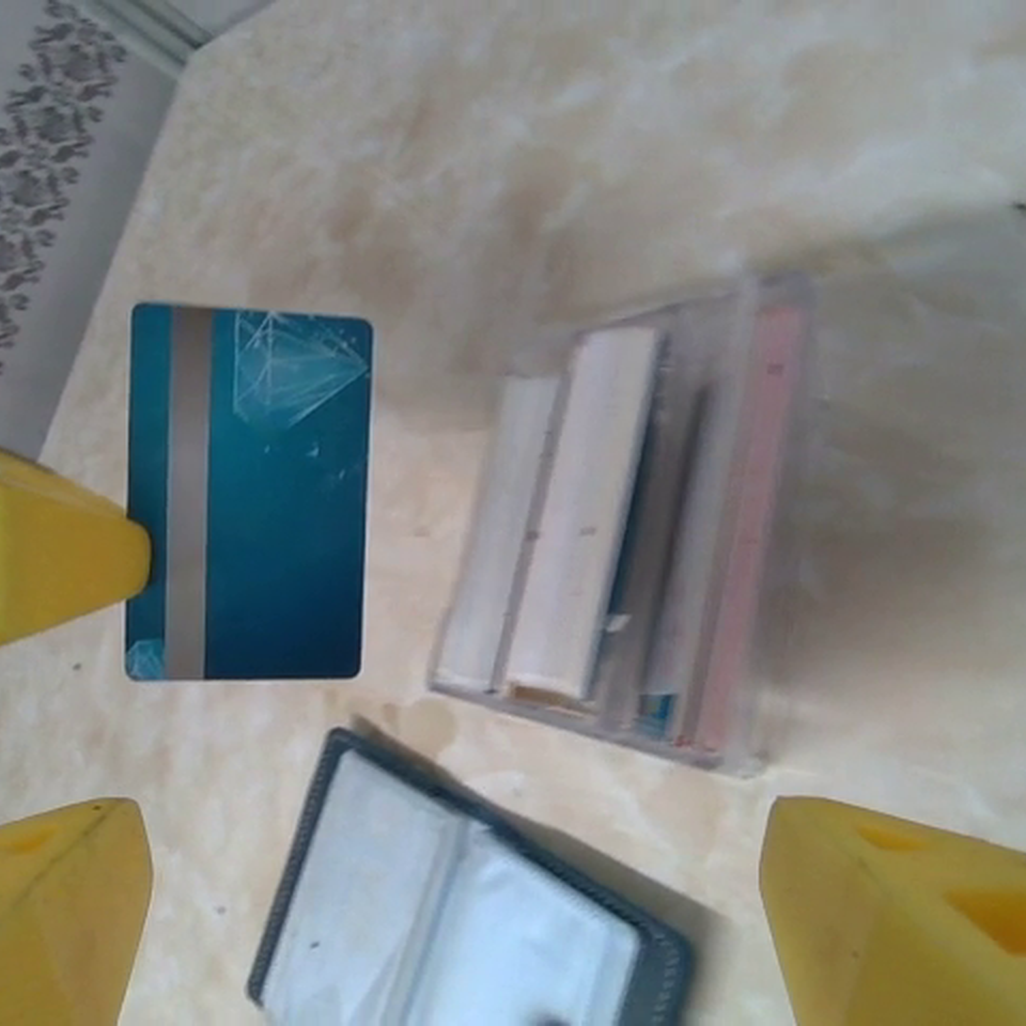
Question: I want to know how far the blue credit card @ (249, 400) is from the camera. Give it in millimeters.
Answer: Approximately 191 millimeters

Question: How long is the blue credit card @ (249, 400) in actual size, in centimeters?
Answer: Approximately 8.4 centimeters

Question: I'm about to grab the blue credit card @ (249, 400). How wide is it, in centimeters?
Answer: Approximately 5.3 centimeters

